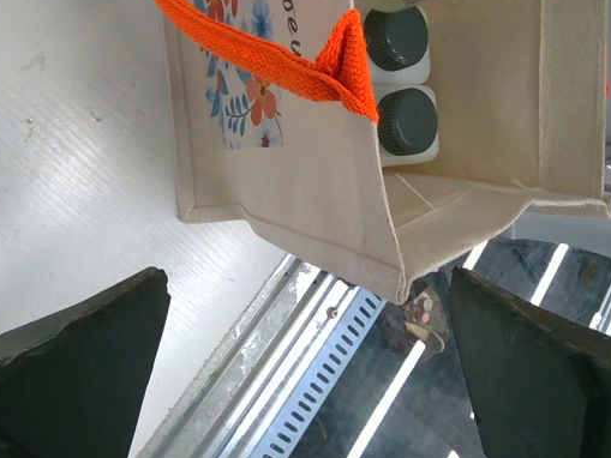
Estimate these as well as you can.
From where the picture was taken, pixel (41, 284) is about 31.8 centimeters away.
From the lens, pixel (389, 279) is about 14.8 centimeters away.
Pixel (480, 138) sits 26.6 centimeters from the camera.
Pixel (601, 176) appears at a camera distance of 22.1 centimeters.
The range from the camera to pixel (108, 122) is 33.3 centimeters.
